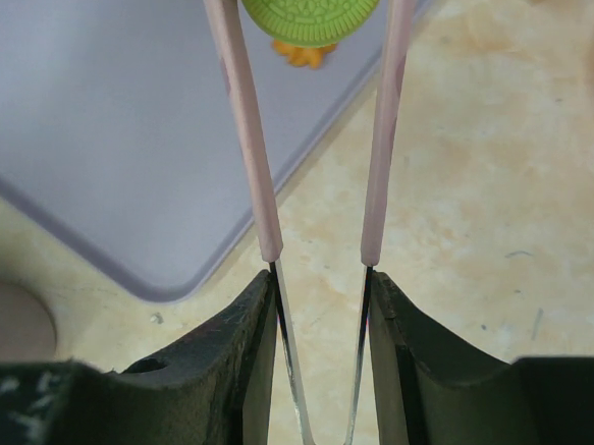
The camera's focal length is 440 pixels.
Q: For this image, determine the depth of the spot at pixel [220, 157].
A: 300 mm
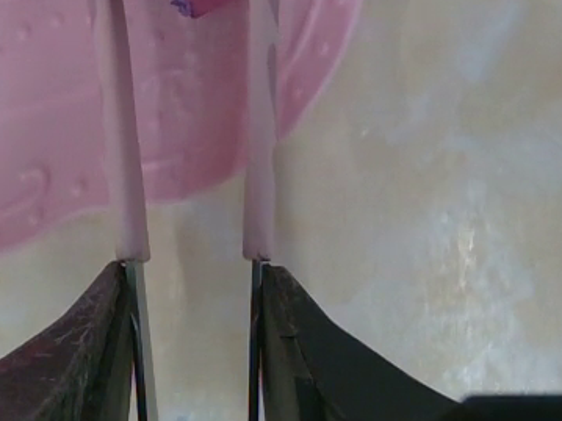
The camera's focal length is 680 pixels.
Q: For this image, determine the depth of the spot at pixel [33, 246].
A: 189 mm
